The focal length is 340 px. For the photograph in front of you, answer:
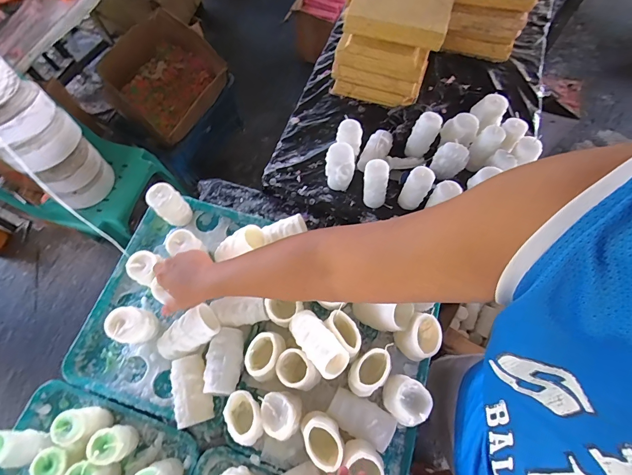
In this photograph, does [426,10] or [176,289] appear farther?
[426,10]

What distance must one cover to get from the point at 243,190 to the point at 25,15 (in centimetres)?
102.8

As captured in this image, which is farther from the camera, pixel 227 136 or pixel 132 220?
pixel 227 136

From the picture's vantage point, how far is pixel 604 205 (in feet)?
0.639

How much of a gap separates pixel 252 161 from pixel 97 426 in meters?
1.280

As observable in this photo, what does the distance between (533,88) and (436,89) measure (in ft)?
0.867

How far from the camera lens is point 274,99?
192.2 cm

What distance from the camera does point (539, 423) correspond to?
348mm

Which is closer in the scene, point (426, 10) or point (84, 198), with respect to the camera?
point (426, 10)

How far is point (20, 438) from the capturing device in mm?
579

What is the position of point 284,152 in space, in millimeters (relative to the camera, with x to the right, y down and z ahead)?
(-77, -203, 828)

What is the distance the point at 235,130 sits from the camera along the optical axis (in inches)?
64.36

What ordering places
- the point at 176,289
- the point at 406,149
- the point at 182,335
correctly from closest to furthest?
the point at 176,289, the point at 182,335, the point at 406,149

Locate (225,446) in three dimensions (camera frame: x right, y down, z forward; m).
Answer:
(-0.167, 0.383, 0.631)

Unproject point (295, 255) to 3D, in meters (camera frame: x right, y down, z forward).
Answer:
(-0.025, 0.022, 0.420)

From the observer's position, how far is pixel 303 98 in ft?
2.949

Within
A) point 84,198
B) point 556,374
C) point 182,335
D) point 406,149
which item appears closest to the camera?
point 556,374

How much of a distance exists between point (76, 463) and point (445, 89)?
1111 millimetres

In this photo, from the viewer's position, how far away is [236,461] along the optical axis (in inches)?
24.58

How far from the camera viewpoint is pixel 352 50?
75.6 centimetres

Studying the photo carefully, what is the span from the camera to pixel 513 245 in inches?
9.50

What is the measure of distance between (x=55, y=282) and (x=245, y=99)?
4.226 feet

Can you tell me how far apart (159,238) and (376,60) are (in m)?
0.638
